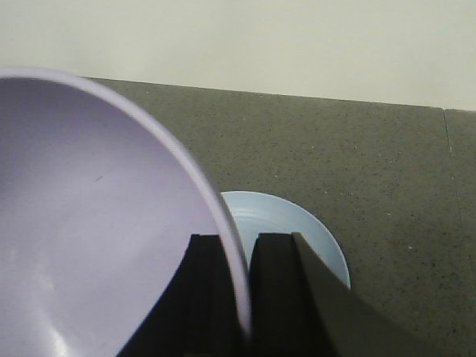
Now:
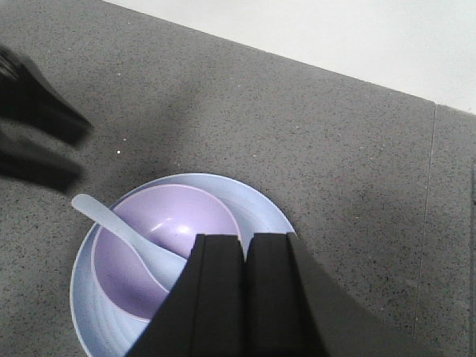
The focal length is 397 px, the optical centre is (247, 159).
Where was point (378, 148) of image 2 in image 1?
[396, 153]
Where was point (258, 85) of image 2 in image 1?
[269, 120]
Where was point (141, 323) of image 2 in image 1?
hidden
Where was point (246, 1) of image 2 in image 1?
[247, 52]
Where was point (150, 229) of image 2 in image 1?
hidden
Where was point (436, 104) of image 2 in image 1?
[444, 109]
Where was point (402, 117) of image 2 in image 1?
[413, 124]
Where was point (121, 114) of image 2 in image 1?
hidden
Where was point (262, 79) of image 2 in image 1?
[272, 115]
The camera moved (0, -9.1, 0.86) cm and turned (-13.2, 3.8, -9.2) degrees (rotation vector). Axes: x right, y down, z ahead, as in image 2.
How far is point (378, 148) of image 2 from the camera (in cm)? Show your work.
Match in image 1: (396, 153)
Lens distortion: small
With the camera's turn undone = (396, 153) rotated by (13.2, -3.8, 9.2) degrees = (376, 83)
Shift in y = 83 - 148 = -65 px
Pixels from centre = 83 - 159 = -76 px
Depth = (focal length * move down - pixels from centre * move ahead) / shift = (397 * (-9.1) - (-76) * 0.86) / (-65) = (-3612.7 - (-65.36)) / (-65) = -3547.34 / (-65) = 54.6 cm
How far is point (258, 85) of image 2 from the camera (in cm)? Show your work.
Match in image 1: (269, 120)
Lens distortion: small
With the camera's turn undone = (269, 120) rotated by (13.2, -3.8, 9.2) degrees = (257, 26)
Shift in y = 26 - 85 = -59 px
Pixels from centre = 26 - 159 = -133 px
Depth = (focal length * move down - pixels from centre * move ahead) / shift = (397 * (-9.1) - (-133) * 0.86) / (-59) = (-3612.7 - (-114.38)) / (-59) = -3498.32 / (-59) = 59.3 cm
